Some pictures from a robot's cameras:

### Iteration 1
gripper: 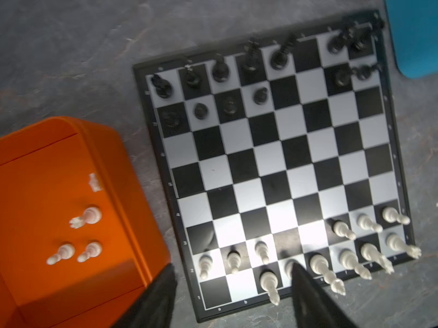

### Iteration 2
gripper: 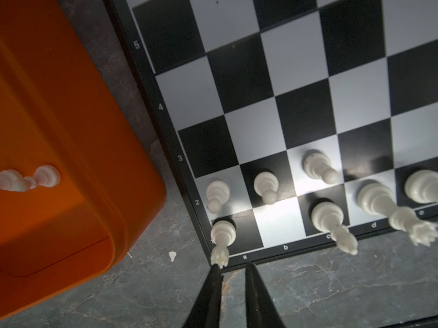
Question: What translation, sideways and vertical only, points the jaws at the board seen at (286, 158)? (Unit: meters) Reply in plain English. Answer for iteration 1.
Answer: 0.062 meters to the right and 0.001 meters up, roughly.


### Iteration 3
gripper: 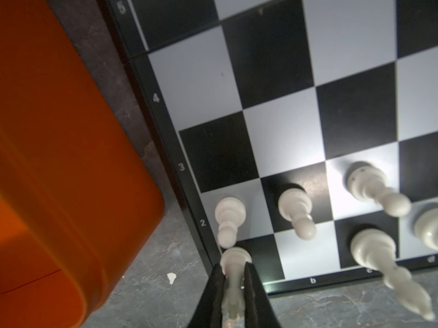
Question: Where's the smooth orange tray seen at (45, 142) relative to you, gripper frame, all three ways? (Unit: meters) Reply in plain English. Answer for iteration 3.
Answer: 0.064 meters to the left, 0.067 meters up and 0.001 meters back in the gripper frame.

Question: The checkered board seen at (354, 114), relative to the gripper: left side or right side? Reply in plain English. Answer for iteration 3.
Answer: Right.

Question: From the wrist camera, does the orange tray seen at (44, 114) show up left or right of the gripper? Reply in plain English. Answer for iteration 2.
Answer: Should be left.

